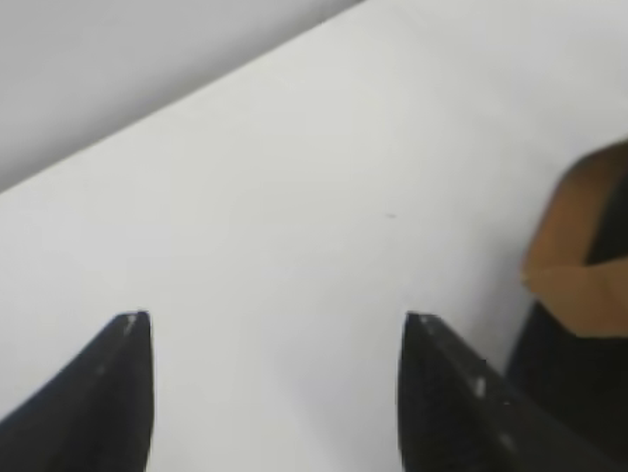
The range from the camera to pixel (195, 174) is 375 mm.
The range from the camera to pixel (301, 403) is 309 mm.
The estimated depth of pixel (301, 451) from the camera is 294 mm.
From where the picture was taken, pixel (114, 118) is about 424 mm away.
Measured in 3D, the distance from pixel (439, 215) to pixel (114, 118) is 208 mm.
Looking through the camera, pixel (439, 215) is about 401 mm away.
Pixel (342, 191) lies at roughly 400 mm from the camera.
In the real scene, pixel (301, 403) and pixel (301, 451) are separated by 22 mm, point to point.
